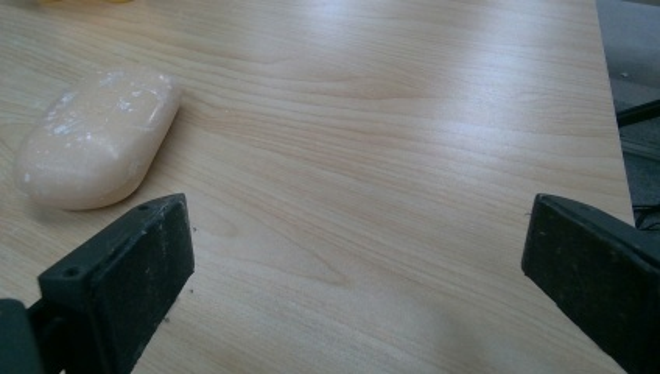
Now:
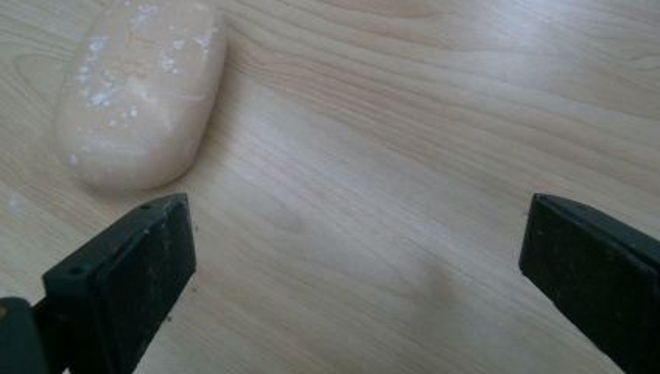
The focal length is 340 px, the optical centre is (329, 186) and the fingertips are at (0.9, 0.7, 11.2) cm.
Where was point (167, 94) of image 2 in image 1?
[120, 125]
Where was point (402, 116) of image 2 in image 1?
[329, 144]
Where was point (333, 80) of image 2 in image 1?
[271, 124]
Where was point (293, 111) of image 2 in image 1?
[235, 147]
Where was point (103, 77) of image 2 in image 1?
[67, 116]
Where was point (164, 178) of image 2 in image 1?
[109, 193]
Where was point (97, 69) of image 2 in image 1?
[63, 112]
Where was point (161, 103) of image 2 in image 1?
[113, 131]
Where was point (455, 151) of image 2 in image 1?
[377, 166]
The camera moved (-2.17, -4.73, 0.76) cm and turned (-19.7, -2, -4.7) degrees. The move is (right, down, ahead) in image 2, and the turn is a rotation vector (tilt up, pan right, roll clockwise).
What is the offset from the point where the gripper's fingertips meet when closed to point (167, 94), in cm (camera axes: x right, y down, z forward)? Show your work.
In image 1: (120, 125)
Lens distortion: small
With the camera's turn undone = (120, 125) rotated by (19.7, 2, 4.7) degrees = (119, -26)
Parallax in y = -26 - 94 = -120 px
Pixels from centre = -26 - 186 = -212 px
Depth = (focal length * move down - pixels from centre * move ahead) / parallax = (340 * (-4.73) - (-212) * 0.76) / (-120) = (-1608.2 - (-161.12)) / (-120) = -1447.08 / (-120) = 12.1 cm
Right of the camera = (x - centre x) * depth / focal length = (167 - 329) * 12.1 / 340 = -5.8 cm
Down from the camera = (y - centre y) * depth / focal length = (94 - 186) * 12.1 / 340 = -3.3 cm
From the fingertips = (right, down, depth) - fingertips = (-5.8, -3.3, 12.1) - (0.9, 0.7, 11.2) = (-6.7, -4.0, 0.9) cm
Is that point where the fingertips would close? no
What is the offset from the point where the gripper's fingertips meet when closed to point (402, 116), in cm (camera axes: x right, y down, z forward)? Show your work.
In image 1: (329, 144)
Lens distortion: small
With the camera's turn undone = (329, 144) rotated by (19.7, 2, 4.7) degrees = (351, 15)
Parallax in y = 15 - 116 = -101 px
Pixels from centre = 15 - 186 = -171 px
Depth = (focal length * move down - pixels from centre * move ahead) / parallax = (340 * (-4.73) - (-171) * 0.76) / (-101) = (-1608.2 - (-129.96)) / (-101) = -1478.24 / (-101) = 14.6 cm
Right of the camera = (x - centre x) * depth / focal length = (402 - 329) * 14.6 / 340 = 3.1 cm
Down from the camera = (y - centre y) * depth / focal length = (116 - 186) * 14.6 / 340 = -3.0 cm
From the fingertips = (right, down, depth) - fingertips = (3.1, -3.0, 14.6) - (0.9, 0.7, 11.2) = (2.2, -3.7, 3.4) cm
Is that point where the fingertips would close? no
